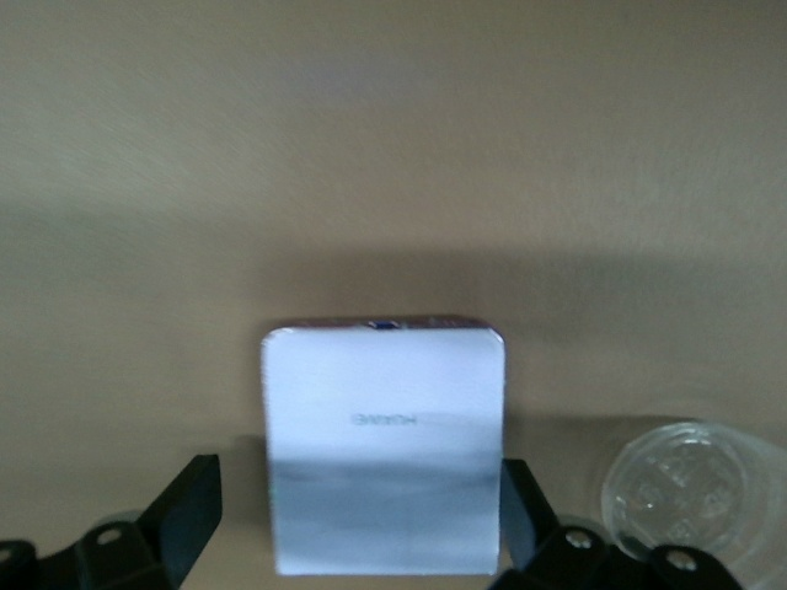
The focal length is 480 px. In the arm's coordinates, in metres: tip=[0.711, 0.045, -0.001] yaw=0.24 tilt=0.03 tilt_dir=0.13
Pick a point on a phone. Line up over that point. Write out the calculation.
Phone: at (384, 450)
Going straight down, the gripper lands at: (365, 470)
Error right in the image ≈ 0.007 m
Error up in the image ≈ 0.012 m
Image right, in the arm's axes = (cos(yaw), sin(yaw)) = (cos(0.24), sin(0.24)) = (0.971, 0.238)
Image up, in the arm's axes = (-sin(yaw), cos(yaw)) = (-0.238, 0.971)
Move = error right × image right + error up × image up = 0.007 × (0.971, 0.238) + 0.012 × (-0.238, 0.971) = (0.004, 0.013) m
Target = tip + move = (0.711, 0.045) + (0.004, 0.013) = (0.715, 0.058) m
Distance to move = √(0.004² + 0.013²) = 0.014 m
Lined up before the move (within 0.02 m)? 0.014 < 0.02, so yes
